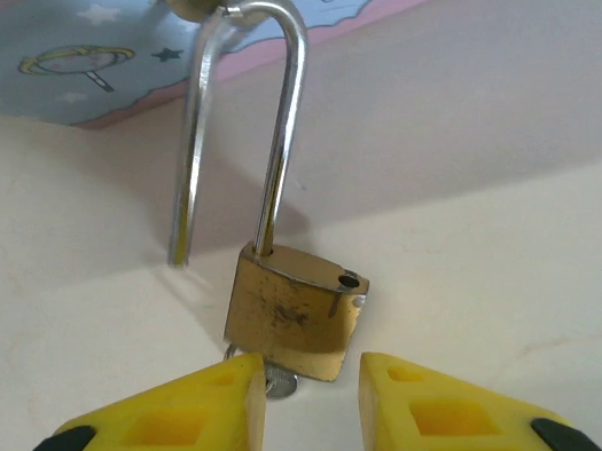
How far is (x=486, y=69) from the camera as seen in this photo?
0.323 ft

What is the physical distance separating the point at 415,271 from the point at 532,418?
0.046m

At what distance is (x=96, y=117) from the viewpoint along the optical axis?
0.129 m

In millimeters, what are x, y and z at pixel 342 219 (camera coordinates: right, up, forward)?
(10, 2, 113)

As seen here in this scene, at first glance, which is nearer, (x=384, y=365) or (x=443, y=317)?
(x=384, y=365)

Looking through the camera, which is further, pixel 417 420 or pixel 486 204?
pixel 486 204

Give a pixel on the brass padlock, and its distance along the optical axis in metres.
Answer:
(297, 318), 0.101 metres

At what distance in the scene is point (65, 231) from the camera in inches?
5.89

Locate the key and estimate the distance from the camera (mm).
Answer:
(278, 384), 119 mm

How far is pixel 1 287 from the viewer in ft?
0.536

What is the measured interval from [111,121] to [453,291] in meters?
0.109

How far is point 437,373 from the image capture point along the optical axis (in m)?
0.081

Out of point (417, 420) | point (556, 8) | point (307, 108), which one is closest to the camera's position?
point (417, 420)

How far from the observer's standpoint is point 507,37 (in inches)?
3.80

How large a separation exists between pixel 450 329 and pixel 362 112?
0.056 meters

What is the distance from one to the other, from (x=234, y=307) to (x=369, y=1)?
3.00 inches

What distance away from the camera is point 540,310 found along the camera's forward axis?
9.8cm

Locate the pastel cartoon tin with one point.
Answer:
(73, 49)

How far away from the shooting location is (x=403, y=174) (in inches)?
4.21

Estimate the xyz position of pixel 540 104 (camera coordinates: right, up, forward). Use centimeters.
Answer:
(5.2, 2.6, 9.5)
